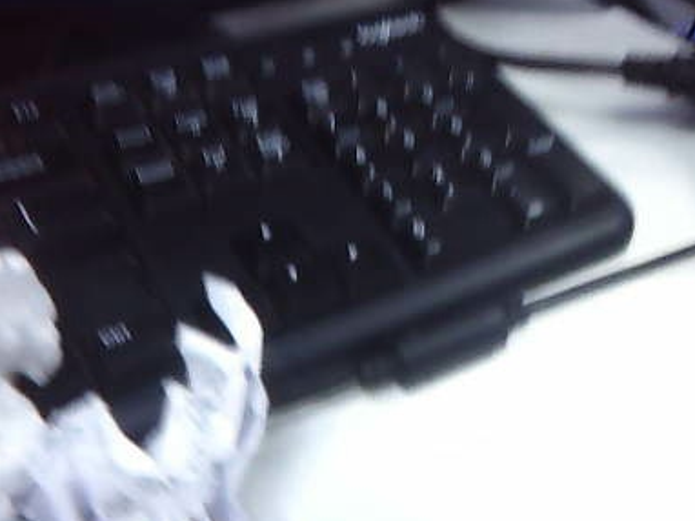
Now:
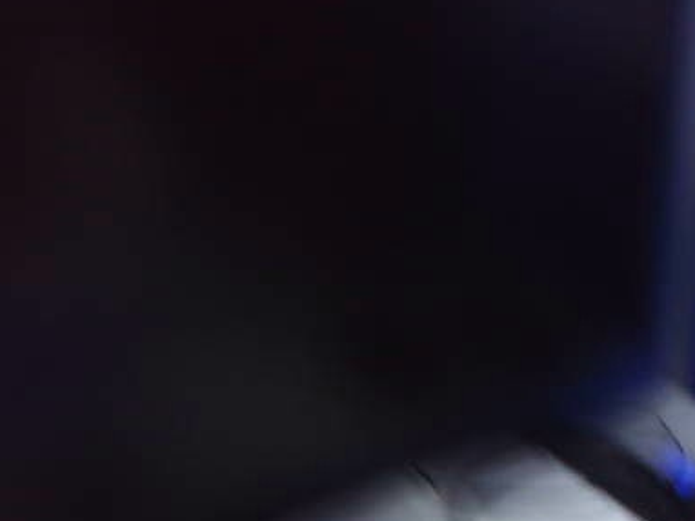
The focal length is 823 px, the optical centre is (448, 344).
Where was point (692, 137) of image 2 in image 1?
out of view
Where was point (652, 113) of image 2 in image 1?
out of view
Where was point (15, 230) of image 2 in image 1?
out of view
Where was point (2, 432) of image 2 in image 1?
out of view
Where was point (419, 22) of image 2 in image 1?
out of view
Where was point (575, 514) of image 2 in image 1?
[565, 2]
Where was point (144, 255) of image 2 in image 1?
out of view
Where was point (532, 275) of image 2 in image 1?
out of view
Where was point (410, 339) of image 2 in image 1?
out of view
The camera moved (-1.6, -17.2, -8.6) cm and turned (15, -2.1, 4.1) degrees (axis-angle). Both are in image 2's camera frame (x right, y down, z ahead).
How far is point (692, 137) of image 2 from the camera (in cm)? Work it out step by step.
Same point in image 1: out of view, so can't triangulate
Depth by eye ≈ 63.8 cm
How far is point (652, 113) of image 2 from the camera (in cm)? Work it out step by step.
Same point in image 1: out of view, so can't triangulate
Depth by eye ≈ 36.9 cm
